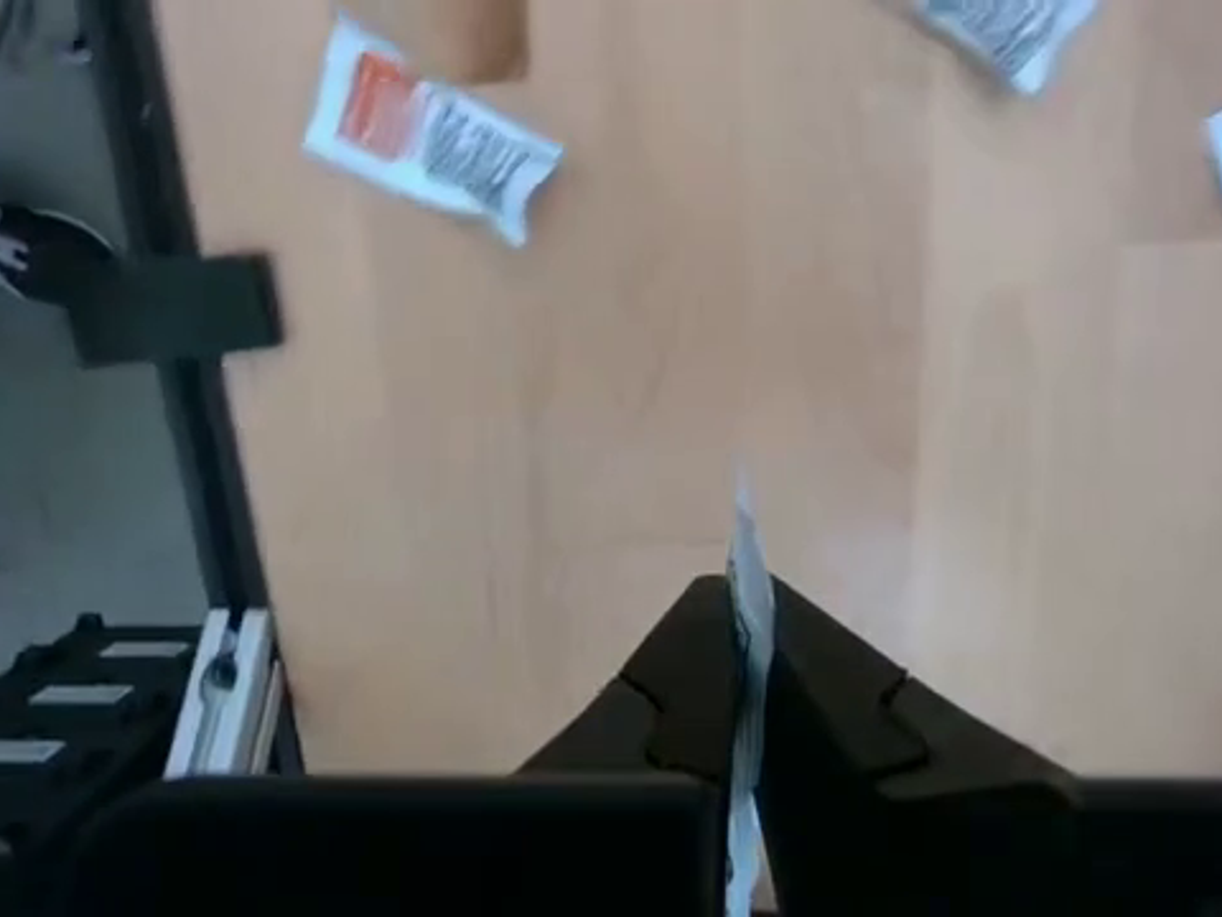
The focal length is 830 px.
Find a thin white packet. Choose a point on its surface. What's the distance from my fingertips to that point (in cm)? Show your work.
Where the fingertips would meet: at (727, 602), depth: about 10.9 cm
Thin white packet: at (403, 131), depth: about 19.9 cm
Ahead = object depth - fingertip depth = 19.9 - 10.9 = 9.0 cm
Right of the fingertips: about -7.0 cm
Down from the fingertips: about -9.9 cm
Distance = sqrt(ahead^2 + right^2 + down^2) = sqrt(9.0^2 + (-7.0)^2 + (-9.9)^2) = 15.1 cm
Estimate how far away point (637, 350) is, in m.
0.212
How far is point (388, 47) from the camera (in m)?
0.194
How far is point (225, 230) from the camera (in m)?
0.210
